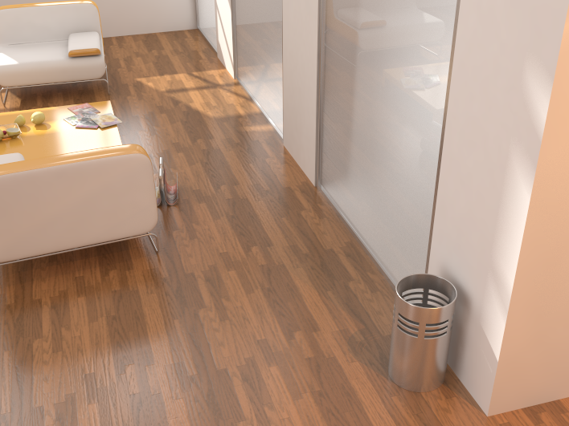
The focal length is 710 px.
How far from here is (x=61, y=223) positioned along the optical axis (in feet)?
12.0

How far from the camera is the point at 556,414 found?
2.94m

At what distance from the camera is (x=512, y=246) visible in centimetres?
257

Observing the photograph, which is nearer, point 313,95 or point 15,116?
point 313,95

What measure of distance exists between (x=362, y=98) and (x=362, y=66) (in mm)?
167

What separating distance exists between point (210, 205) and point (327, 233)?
2.62ft

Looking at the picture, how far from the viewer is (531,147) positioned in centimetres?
238

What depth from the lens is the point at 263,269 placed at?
3.87 m

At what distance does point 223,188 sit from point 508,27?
8.56 ft

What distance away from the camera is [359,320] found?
3.48 meters

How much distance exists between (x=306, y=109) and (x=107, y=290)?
178cm

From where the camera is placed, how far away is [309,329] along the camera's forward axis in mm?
3421

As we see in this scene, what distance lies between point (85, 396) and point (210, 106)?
3.42 meters

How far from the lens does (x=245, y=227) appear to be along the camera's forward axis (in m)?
4.26

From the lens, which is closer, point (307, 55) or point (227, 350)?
point (227, 350)

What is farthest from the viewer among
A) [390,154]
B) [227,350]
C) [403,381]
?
[390,154]

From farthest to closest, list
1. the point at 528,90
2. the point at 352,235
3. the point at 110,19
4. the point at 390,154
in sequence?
the point at 110,19, the point at 352,235, the point at 390,154, the point at 528,90

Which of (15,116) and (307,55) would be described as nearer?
(307,55)

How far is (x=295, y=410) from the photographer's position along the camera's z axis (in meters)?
2.95

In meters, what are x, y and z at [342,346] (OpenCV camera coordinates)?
(0.27, 0.62, 3.31)

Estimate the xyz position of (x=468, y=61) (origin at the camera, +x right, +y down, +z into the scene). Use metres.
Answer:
(0.68, -0.56, 2.67)

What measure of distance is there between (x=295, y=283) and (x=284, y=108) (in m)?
1.78

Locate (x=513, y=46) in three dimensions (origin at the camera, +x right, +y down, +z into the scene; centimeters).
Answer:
(76, -55, 239)
